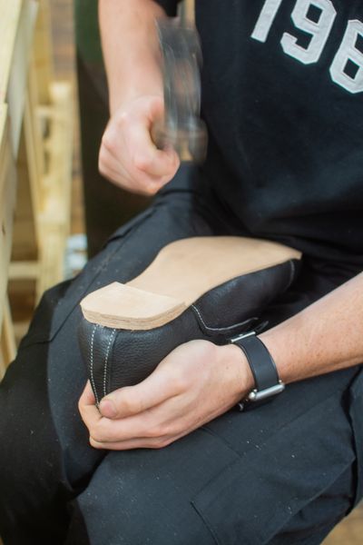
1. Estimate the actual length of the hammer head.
~14.5cm
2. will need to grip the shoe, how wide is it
~9.6cm
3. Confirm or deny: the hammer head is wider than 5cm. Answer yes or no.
No
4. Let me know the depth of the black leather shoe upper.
~114.3cm
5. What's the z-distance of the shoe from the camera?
~111.9cm
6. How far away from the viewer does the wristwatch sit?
~111.8cm
